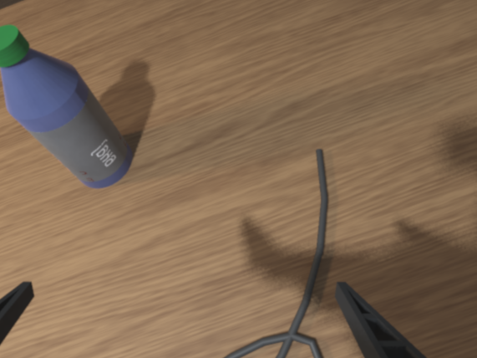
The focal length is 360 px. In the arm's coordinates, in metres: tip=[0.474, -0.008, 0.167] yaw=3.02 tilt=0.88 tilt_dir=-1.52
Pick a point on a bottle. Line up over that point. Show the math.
Bottle: at (58, 109)
Spot straight below the gripper: (244, 341)
Error right in the image ≈ -0.129 m
Error up in the image ≈ 0.160 m
Image right, in the arm's axes = (cos(yaw), sin(yaw)) = (cos(3.02), sin(3.02)) = (-0.993, 0.121)
Image up, in the arm's axes = (-sin(yaw), cos(yaw)) = (-0.121, -0.993)
Move = error right × image right + error up × image up = -0.129 × (-0.993, 0.121) + 0.160 × (-0.121, -0.993) = (0.109, -0.174) m
Target = tip + move = (0.474, -0.008) + (0.109, -0.174) = (0.583, -0.182) m
Length of the move = √(0.109² + (-0.174)²) = 0.205 m
Lined up already (within 0.02 m)? 0.205 ≥ 0.02, so no
